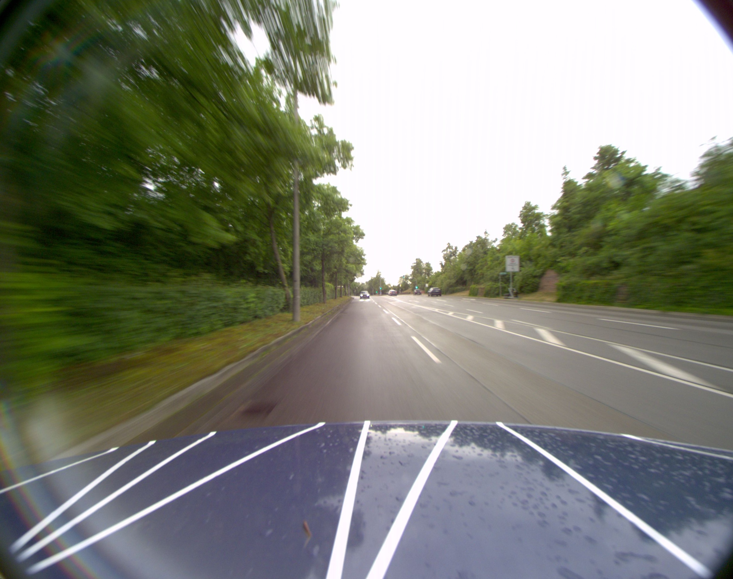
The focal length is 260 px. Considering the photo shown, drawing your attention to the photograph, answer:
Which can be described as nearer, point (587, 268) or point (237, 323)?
point (237, 323)

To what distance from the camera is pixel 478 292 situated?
3474cm

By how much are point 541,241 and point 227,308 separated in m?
31.0

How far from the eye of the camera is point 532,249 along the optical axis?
27.9 meters

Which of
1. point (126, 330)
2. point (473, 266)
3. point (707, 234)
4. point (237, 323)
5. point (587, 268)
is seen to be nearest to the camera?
point (126, 330)

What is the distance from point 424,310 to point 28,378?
18022 millimetres

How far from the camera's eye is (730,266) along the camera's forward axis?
9778mm

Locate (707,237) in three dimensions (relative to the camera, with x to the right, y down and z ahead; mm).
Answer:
(14380, -2300, 10881)

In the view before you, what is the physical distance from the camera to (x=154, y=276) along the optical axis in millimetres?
9766

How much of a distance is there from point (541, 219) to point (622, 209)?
36.2 meters

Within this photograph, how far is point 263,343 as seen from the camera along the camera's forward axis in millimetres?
6703

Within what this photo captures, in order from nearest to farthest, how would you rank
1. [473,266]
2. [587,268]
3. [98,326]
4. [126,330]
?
[98,326], [126,330], [587,268], [473,266]

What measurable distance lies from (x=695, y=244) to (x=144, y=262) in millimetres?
23477

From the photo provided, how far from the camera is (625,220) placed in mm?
16016

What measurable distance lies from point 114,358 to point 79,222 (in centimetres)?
426

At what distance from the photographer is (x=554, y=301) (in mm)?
19562

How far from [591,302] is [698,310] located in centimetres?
549

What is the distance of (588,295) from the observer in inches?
640

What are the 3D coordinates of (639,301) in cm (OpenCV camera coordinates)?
(1359, 47, 1287)

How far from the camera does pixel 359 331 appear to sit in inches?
410

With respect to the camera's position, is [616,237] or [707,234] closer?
[707,234]

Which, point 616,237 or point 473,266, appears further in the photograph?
point 473,266

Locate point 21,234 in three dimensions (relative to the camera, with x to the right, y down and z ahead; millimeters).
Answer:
(-9900, -1652, 7357)
